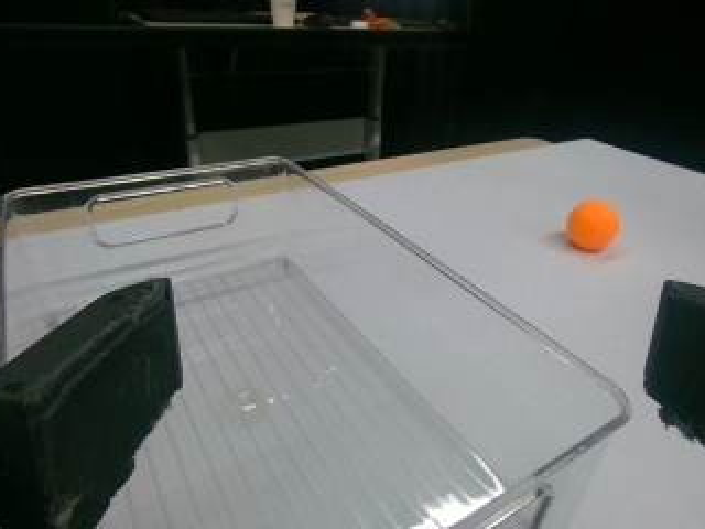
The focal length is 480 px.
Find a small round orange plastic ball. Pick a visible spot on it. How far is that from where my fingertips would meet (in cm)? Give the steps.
Where the fingertips would meet: at (410, 296), depth ~ 11.4 cm
Small round orange plastic ball: at (595, 217), depth ~ 38.7 cm
Forward = object depth - fingertip depth = 38.7 - 11.4 = 27.3 cm
Right of the fingertips ~ 17.3 cm
Down from the fingertips ~ -4.6 cm
Straight-line distance = sqrt(forward**2 + right**2 + down**2) = sqrt(27.3**2 + 17.3**2 + (-4.6)**2) = 32.6 cm
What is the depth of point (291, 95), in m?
1.909
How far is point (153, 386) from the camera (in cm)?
7.8
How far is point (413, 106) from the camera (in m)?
2.166
